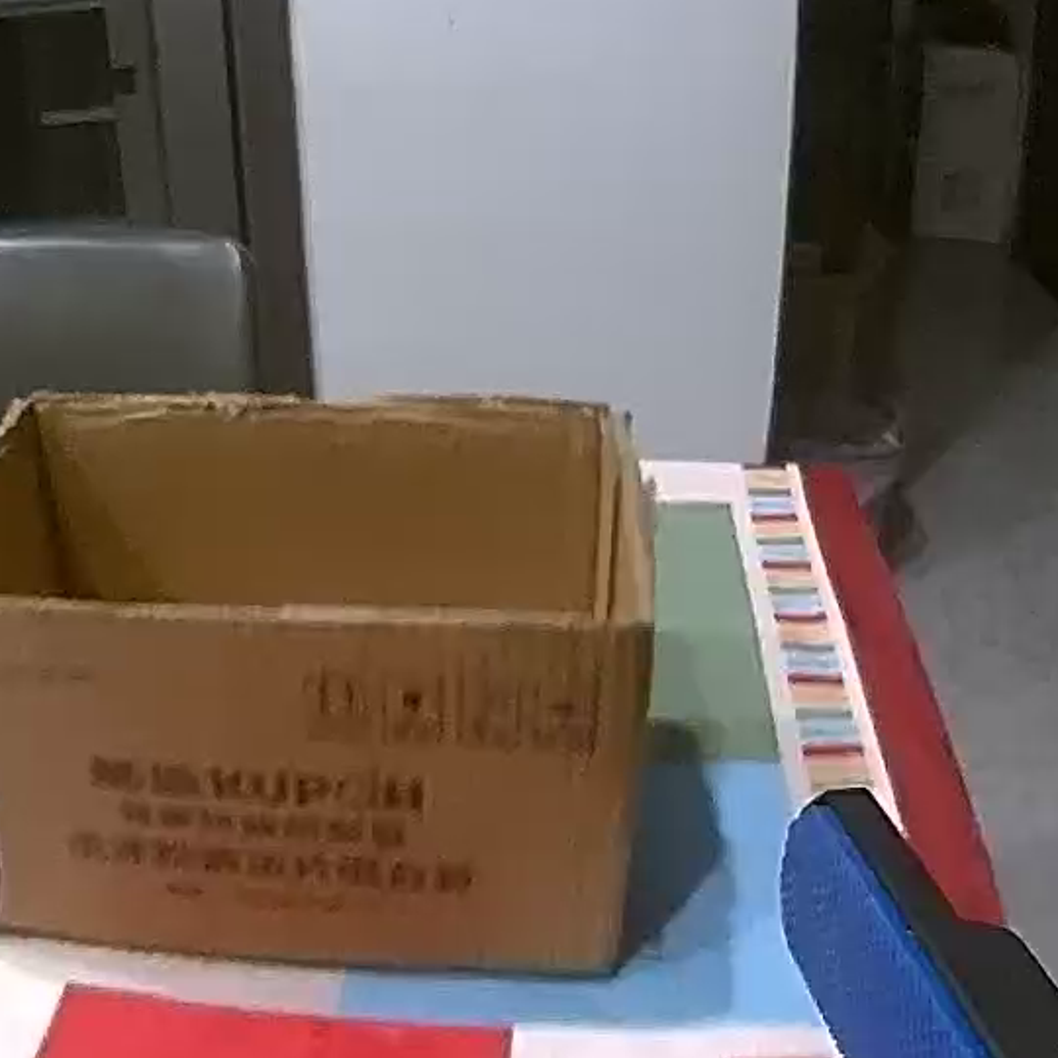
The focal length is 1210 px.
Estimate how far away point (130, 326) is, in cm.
79.9
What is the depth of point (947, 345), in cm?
261.6
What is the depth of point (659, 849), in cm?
43.6
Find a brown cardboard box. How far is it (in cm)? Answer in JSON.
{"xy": [269, 674], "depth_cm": 32.8}
